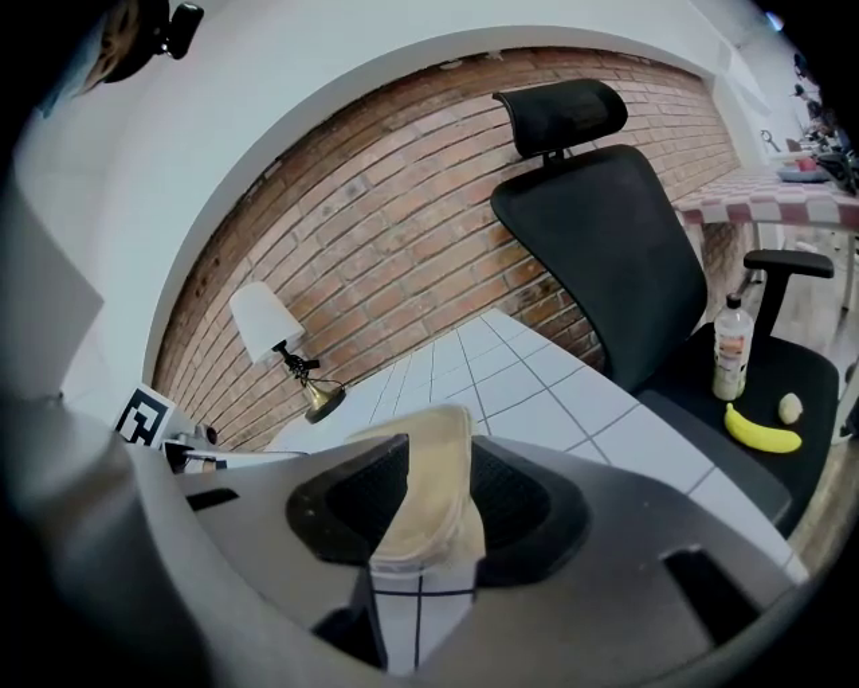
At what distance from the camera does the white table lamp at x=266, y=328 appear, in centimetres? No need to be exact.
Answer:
Approx. 40 cm
